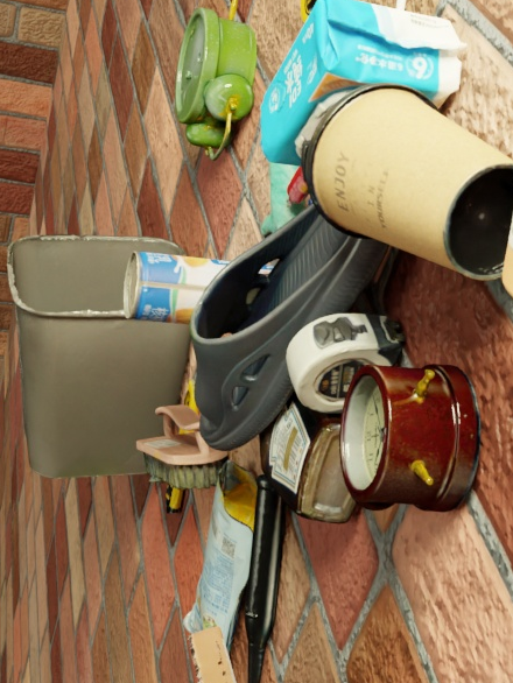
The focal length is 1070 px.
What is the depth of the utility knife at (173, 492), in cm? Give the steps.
Edge pixels: (189, 379), (172, 513)
Actual size across the line of sight ≈ 14.2 cm
Apparent size = √((189 − 172)² + (513 − 379)²) = 135 px
Depth = focal length × actual size / apparent size = 1070 × 14.2 / 135 = 112.5 cm
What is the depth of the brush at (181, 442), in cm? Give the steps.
Edge pixels: (140, 452), (226, 452)
Actual size across the line of sight ≈ 8.2 cm
Apparent size = 226 − 140 = 86 px
Depth = focal length × actual size / apparent size = 1070 × 8.2 / 86 = 102.0 cm
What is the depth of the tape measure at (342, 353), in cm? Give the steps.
Edge pixels: (285, 356), (403, 356)
Actual size across the line of sight ≈ 7.5 cm
Apparent size = 403 − 285 = 118 px
Depth = focal length × actual size / apparent size = 1070 × 7.5 / 118 = 68.0 cm
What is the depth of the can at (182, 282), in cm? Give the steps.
Edge pixels: (128, 263), (228, 263)
Actual size across the line of sight ≈ 7.9 cm
Apparent size = 228 − 128 = 100 px
Depth = focal length × actual size / apparent size = 1070 × 7.9 / 100 = 84.5 cm
